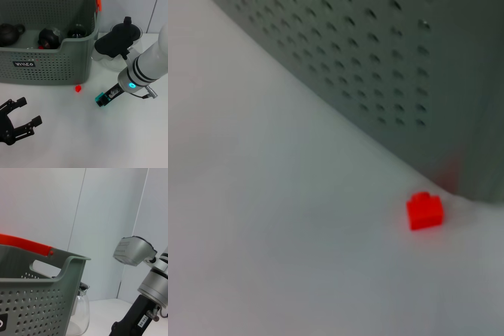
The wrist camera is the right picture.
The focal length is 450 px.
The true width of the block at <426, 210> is 1.6 cm.
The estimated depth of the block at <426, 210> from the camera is 21.1 cm.
